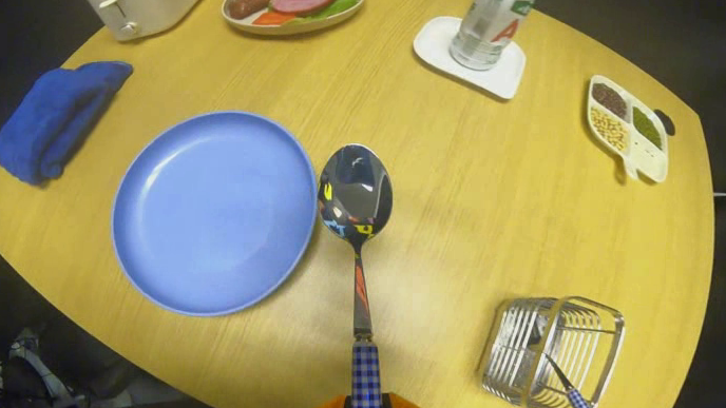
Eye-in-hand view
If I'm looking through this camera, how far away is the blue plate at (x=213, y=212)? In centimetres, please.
I'd estimate 30.0 cm.
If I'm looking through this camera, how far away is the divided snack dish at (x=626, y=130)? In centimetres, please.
I'd estimate 36.2 cm.
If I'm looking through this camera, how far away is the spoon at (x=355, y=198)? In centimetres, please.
I'd estimate 16.3 cm.
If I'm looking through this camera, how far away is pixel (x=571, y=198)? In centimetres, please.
I'd estimate 33.4 cm.
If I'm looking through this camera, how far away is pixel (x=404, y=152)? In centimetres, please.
I'd estimate 34.0 cm.
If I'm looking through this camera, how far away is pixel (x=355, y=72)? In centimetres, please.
I'd estimate 38.0 cm.
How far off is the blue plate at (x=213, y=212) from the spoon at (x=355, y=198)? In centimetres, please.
About 19.2 cm, straight-line.
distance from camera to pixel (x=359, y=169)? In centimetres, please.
Somewhere near 16.7 cm.
